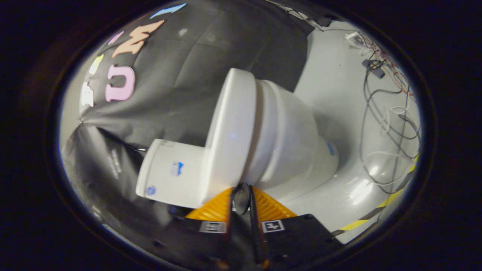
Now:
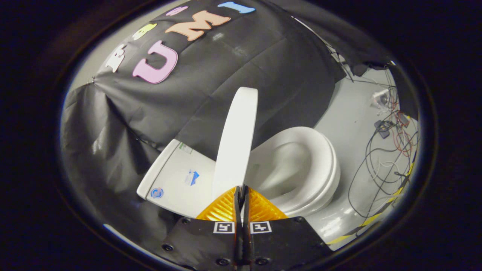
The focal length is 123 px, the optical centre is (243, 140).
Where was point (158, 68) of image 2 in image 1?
[123, 85]
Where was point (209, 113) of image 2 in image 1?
[180, 103]
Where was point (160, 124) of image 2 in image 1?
[147, 129]
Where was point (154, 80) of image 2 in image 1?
[125, 97]
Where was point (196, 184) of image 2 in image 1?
[182, 173]
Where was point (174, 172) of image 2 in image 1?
[161, 168]
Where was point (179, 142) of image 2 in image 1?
[160, 140]
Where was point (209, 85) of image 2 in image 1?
[169, 80]
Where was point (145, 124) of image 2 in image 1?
[136, 135]
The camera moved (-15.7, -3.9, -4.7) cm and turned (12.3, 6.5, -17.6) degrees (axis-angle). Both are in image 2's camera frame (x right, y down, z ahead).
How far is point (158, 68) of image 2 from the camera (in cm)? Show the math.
In image 1: (123, 85)
Lens distortion: too large to triangulate
Depth ~ 46.8 cm
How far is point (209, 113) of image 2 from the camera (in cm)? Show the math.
In image 1: (180, 103)
Lens distortion: too large to triangulate
Depth ~ 64.7 cm
